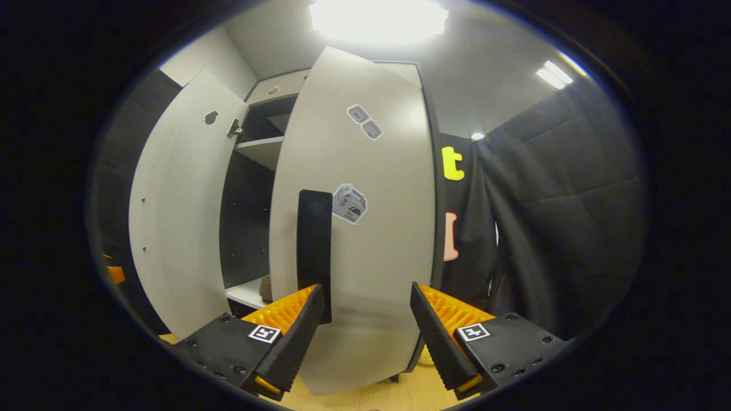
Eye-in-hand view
The actual distance between the spot at (473, 156) and the spot at (377, 86) is close to 1.010 metres.
Seen from the camera, of the spot at (473, 146) and the spot at (377, 86) the further one is the spot at (473, 146).
The Euclidean distance from the spot at (463, 140) to the spot at (478, 272) measures 0.989 metres.
